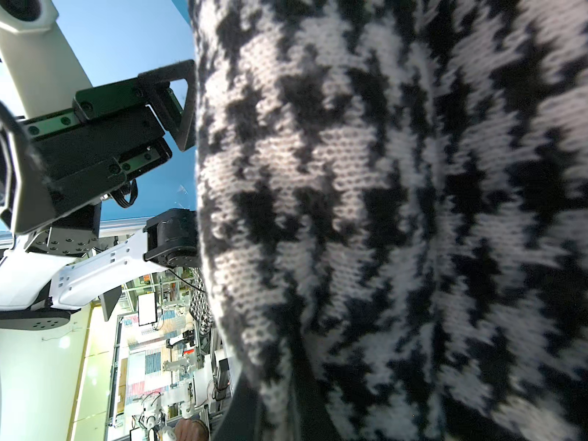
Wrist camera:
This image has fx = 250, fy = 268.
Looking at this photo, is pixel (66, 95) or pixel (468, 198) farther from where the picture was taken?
pixel (66, 95)
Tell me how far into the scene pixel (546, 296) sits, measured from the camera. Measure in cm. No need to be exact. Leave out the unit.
8
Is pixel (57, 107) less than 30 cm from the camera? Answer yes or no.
Yes.
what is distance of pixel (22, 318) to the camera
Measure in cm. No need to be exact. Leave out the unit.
33
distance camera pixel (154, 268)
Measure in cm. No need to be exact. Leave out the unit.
35
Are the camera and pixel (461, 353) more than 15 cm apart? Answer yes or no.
No.
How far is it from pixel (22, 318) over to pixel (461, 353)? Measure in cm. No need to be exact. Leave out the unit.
53
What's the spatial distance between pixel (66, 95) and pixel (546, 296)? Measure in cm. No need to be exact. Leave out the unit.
24
